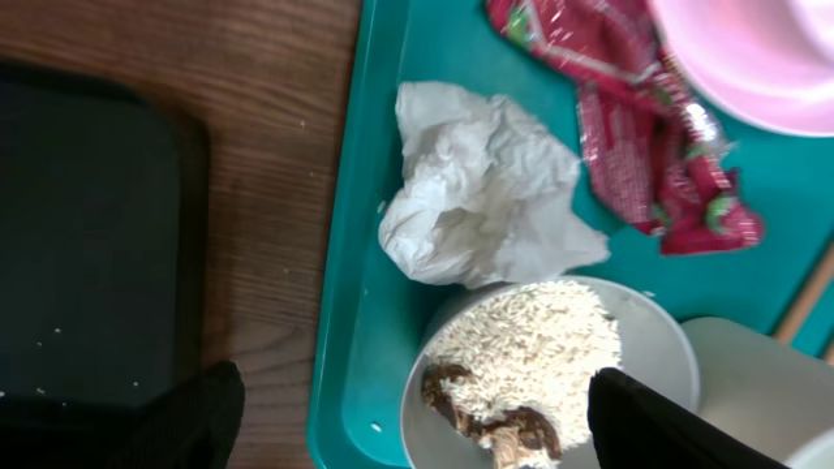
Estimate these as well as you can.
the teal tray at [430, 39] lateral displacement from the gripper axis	6 mm right
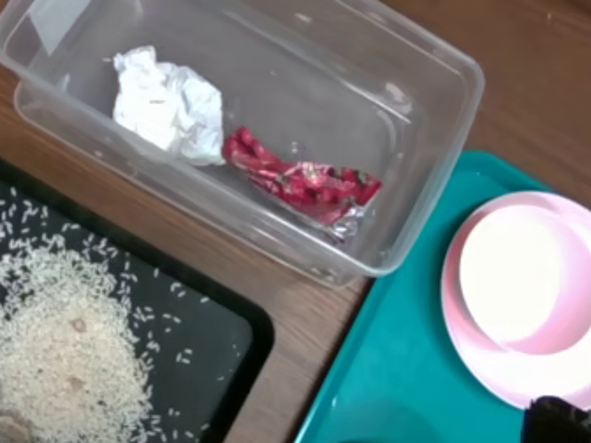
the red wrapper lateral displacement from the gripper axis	57 mm right
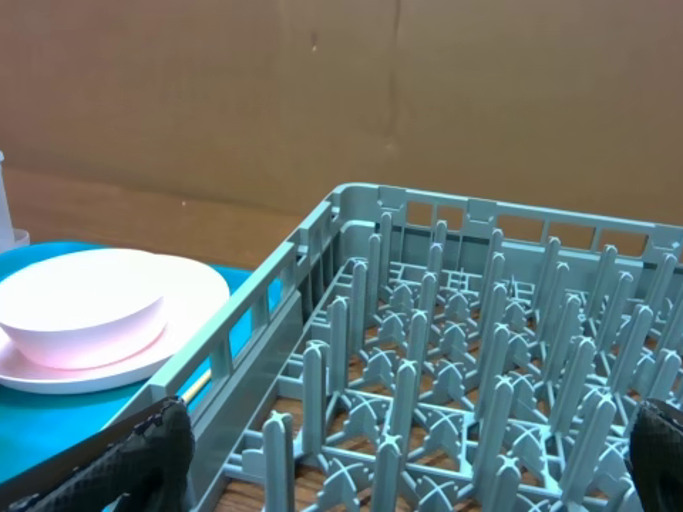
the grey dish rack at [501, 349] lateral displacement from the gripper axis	56 mm right
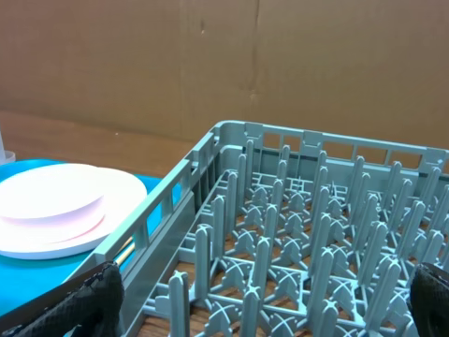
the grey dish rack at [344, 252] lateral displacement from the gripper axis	92 mm right
